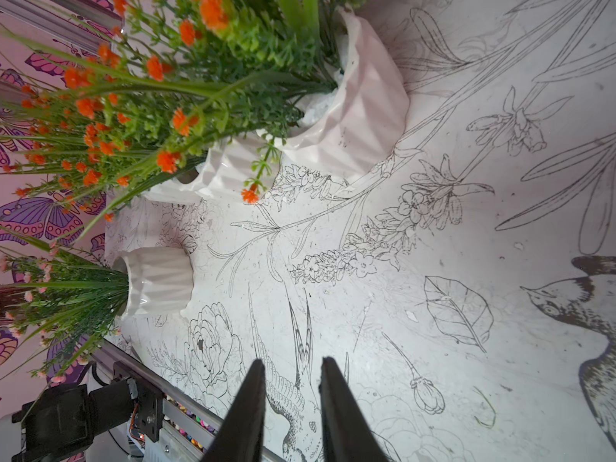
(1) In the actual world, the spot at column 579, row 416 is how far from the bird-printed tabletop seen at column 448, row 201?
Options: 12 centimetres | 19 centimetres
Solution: 12 centimetres
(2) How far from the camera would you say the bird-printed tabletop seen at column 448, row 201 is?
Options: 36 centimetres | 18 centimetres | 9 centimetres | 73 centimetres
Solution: 18 centimetres
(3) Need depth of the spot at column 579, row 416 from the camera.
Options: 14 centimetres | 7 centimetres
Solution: 14 centimetres
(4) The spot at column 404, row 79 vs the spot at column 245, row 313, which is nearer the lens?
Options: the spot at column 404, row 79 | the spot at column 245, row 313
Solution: the spot at column 404, row 79
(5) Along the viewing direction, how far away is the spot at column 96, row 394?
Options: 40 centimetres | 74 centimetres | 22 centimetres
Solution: 40 centimetres
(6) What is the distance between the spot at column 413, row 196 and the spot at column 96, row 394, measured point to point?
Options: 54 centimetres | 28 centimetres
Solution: 54 centimetres
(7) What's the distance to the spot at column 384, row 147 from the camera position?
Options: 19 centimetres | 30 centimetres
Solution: 19 centimetres
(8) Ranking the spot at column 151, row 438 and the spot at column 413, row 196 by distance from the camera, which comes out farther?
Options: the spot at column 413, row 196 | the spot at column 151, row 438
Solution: the spot at column 151, row 438
